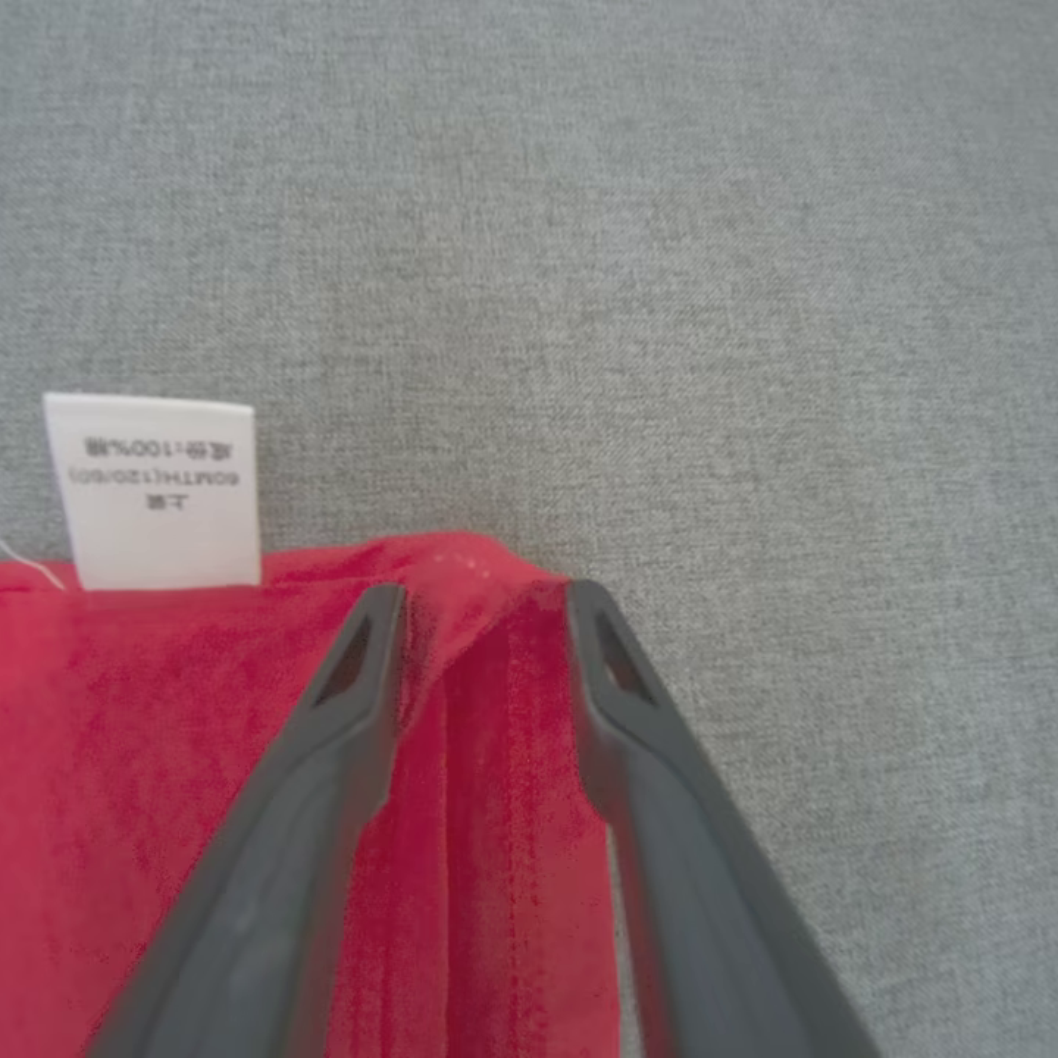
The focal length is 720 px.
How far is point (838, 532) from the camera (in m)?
0.139
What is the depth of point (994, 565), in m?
0.143
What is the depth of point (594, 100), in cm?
15.5
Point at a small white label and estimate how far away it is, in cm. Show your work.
Pixel: (152, 457)
Endpoints: (60, 494), (255, 484)
Size in the image = √((255 - 60)² + (494 - 484)²) = 195 px
Physical size ≈ 2.6 cm
Depth = focal length · physical size / size in the image = 720 · 2.6 / 195 = 9.6 cm
